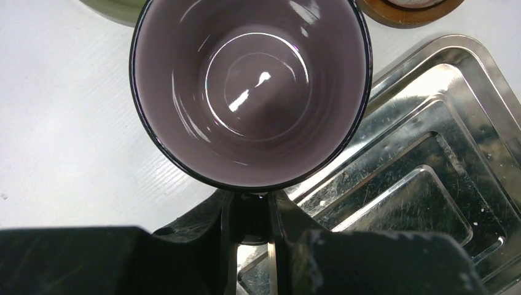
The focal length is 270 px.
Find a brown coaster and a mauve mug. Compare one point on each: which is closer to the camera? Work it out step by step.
Brown coaster: at (397, 16), depth ≈ 20.8 cm
Mauve mug: at (252, 67), depth ≈ 12.4 cm
Comparison: 12.4 < 20.8
Answer: mauve mug
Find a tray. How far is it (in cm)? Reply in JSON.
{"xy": [424, 174], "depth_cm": 23.3}
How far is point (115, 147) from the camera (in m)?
0.221
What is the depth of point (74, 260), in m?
0.032
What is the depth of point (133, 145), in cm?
22.2
